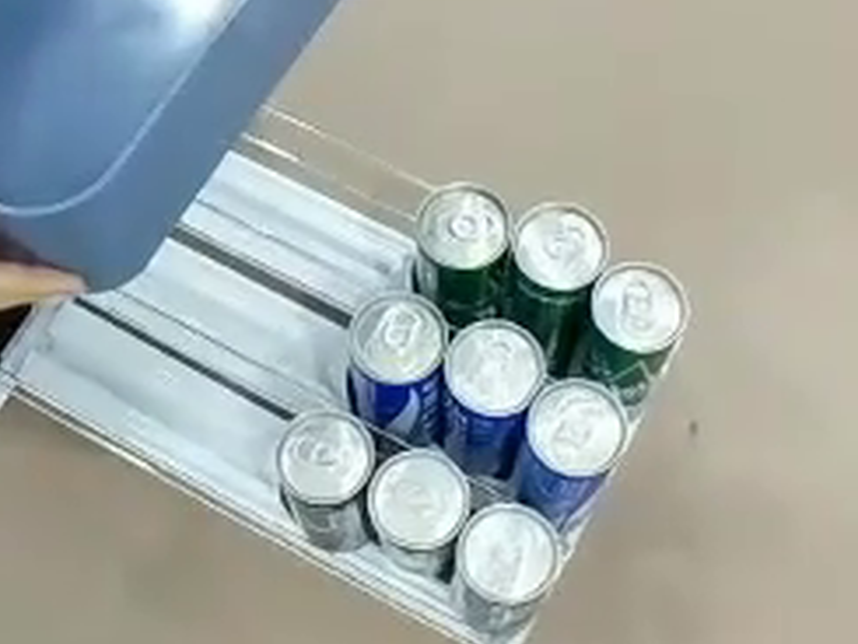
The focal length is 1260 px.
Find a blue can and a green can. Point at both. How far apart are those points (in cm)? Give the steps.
Blue can: at (579, 428), depth ≈ 62.7 cm
Green can: at (639, 313), depth ≈ 64.5 cm
Difference in the image plane ≈ 7.0 cm
Depth difference = 64.5 - 62.7 = 1.8 cm
Total distance = √(difference in the image plane² + depth difference²) = √(7.0² + 1.8²) = 7.2 cm
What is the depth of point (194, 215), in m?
0.83
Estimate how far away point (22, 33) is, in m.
0.63
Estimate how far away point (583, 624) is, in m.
0.73
